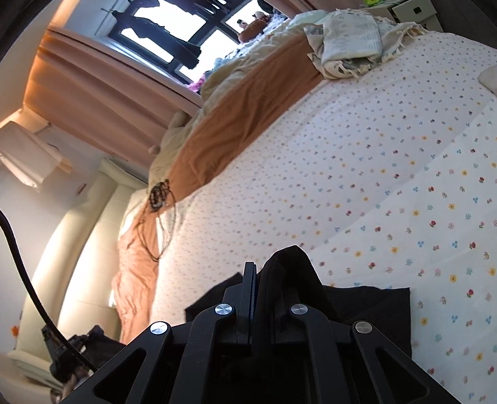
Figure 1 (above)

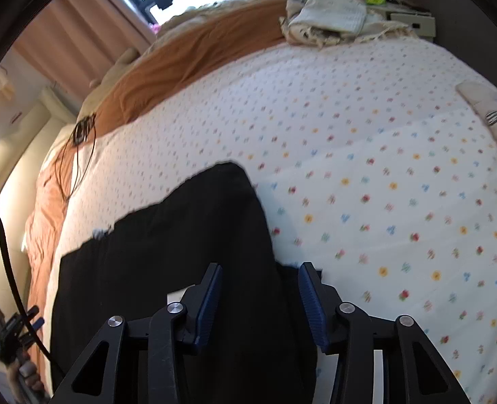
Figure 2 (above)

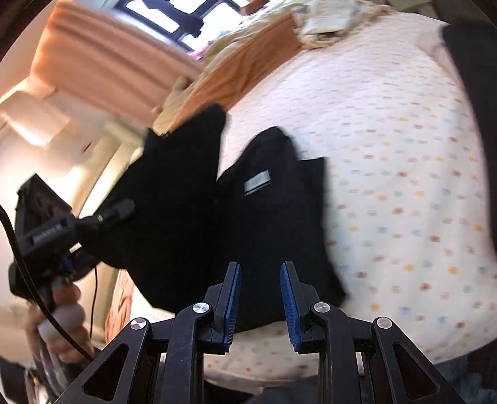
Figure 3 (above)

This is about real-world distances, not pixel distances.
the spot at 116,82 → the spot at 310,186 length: 1929 mm.
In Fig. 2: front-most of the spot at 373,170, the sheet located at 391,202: The sheet located at 391,202.
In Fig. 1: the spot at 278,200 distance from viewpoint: 396 mm.
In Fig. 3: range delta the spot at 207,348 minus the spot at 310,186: -205 mm.
